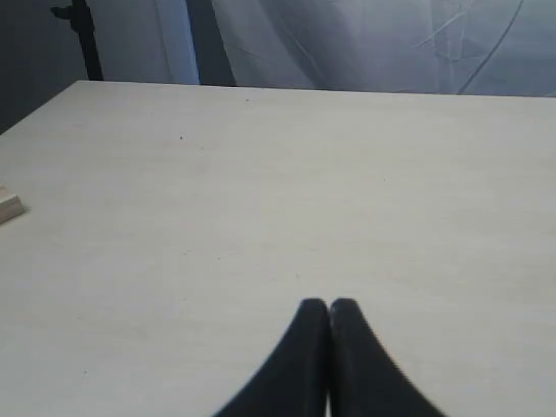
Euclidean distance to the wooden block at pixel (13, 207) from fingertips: 39.4cm
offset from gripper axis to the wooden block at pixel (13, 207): 25.7cm to the left, then 8.1cm down
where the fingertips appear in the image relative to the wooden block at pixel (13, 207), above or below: below
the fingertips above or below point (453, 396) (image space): above
